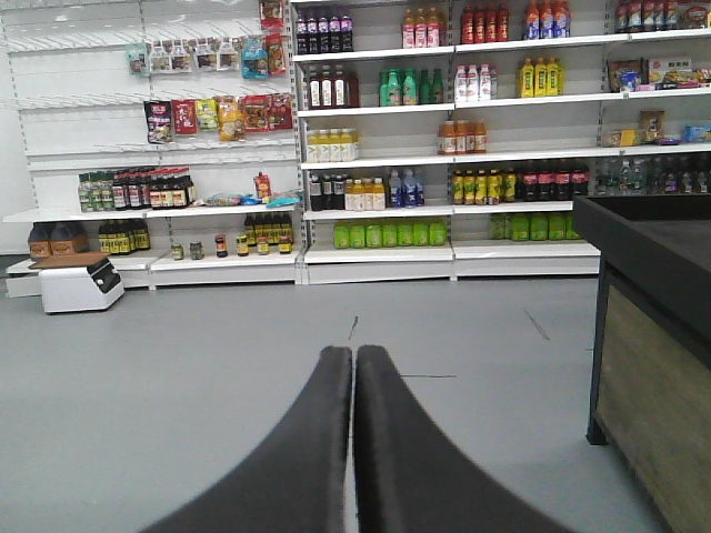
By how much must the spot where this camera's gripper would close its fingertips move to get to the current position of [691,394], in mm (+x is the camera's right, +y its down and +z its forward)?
(652, 250, 946)

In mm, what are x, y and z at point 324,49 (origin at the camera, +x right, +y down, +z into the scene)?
(-149, -1102, 3038)

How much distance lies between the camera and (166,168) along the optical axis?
348.1 centimetres

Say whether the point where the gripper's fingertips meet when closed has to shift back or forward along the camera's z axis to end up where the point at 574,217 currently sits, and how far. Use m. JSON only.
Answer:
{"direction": "forward", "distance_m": 1.439}

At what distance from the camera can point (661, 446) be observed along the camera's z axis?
1202mm

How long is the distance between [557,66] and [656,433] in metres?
2.278

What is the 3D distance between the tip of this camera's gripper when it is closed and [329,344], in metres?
2.328

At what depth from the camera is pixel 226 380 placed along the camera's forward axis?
214.0cm

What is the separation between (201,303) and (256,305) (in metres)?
0.322

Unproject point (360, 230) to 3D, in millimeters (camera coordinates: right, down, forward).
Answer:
(50, -116, 3329)

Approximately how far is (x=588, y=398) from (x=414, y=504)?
205.3 cm

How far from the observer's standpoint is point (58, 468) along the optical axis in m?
1.662

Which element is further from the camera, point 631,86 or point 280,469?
point 631,86

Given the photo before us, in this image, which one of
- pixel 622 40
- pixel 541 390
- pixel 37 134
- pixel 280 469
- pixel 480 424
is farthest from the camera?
pixel 37 134

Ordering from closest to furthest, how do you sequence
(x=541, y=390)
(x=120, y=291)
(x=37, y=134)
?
(x=541, y=390) < (x=120, y=291) < (x=37, y=134)

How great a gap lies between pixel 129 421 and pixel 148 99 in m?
2.206

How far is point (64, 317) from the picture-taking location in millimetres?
2927

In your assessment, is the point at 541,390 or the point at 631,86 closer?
the point at 541,390

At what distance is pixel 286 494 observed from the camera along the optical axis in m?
0.065

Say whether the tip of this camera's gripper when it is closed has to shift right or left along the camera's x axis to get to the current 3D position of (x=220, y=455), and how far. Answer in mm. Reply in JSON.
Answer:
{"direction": "left", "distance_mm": 397}

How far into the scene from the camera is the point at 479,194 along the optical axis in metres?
3.180

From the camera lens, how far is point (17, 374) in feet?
7.511

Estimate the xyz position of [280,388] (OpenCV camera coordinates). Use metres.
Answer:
(-0.268, 0.519, 2.061)

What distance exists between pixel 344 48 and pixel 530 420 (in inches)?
85.23

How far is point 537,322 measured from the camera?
8.359 feet

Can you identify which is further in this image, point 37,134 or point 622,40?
point 37,134

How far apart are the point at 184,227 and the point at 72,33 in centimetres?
130.8
